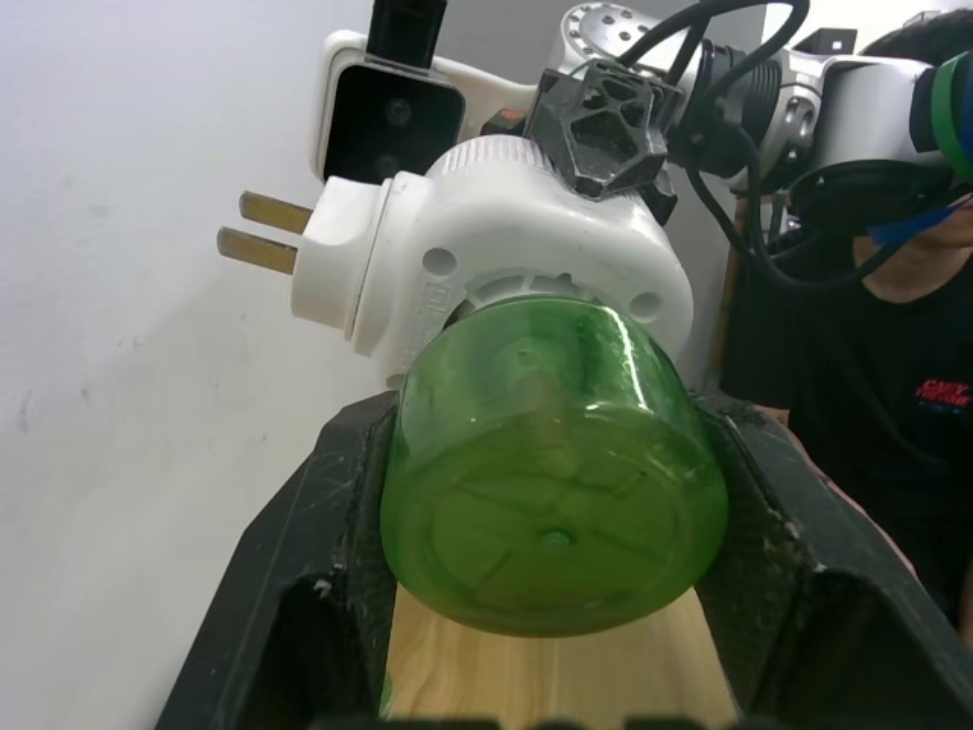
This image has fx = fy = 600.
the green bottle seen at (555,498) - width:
1.5 inches
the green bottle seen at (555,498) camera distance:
2.7 inches
